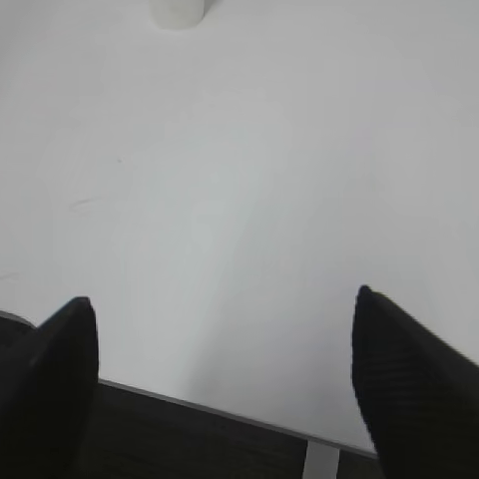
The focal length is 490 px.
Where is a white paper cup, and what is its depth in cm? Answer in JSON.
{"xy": [192, 15], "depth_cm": 47.9}
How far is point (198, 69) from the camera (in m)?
0.458
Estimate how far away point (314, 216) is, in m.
0.376
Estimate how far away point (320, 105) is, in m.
0.439
